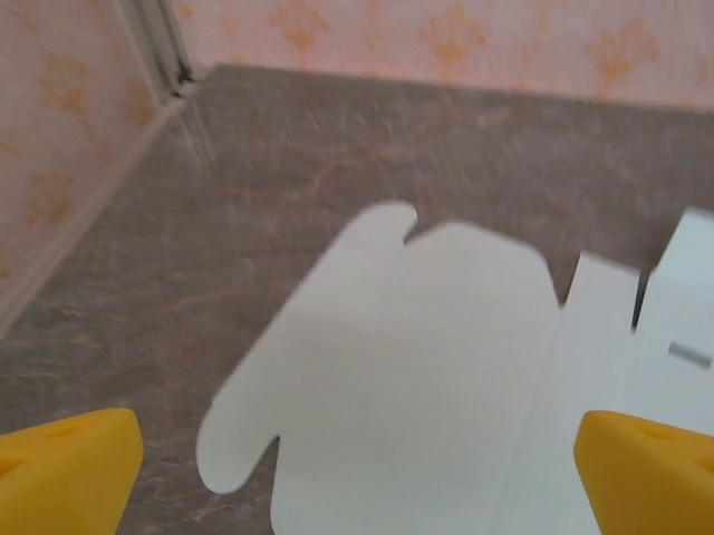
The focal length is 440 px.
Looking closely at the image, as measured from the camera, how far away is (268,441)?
0.215m

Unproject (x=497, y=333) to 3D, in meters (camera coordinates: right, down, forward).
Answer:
(0.082, 0.037, 0.248)

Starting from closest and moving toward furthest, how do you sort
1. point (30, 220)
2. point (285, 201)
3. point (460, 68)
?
point (285, 201) < point (30, 220) < point (460, 68)

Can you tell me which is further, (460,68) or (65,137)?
(460,68)

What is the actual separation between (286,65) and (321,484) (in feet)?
1.302

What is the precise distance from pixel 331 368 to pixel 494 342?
3.62 inches

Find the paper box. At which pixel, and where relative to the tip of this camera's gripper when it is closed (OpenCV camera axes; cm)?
(415, 368), offset (3.3, 1.9, 14.3)

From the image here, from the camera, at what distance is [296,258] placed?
0.938 feet

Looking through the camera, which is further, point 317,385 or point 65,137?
point 65,137

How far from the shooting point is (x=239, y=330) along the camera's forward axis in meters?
0.254

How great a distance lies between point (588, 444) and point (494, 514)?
0.420 ft

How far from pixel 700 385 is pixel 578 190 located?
0.151 metres

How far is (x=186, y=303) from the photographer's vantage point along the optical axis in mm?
265

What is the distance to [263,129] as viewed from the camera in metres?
0.372

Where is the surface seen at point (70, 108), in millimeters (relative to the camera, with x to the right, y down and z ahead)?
(-236, -135, 366)

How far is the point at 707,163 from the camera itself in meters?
0.334

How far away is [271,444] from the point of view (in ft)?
0.703

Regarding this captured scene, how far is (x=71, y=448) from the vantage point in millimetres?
73
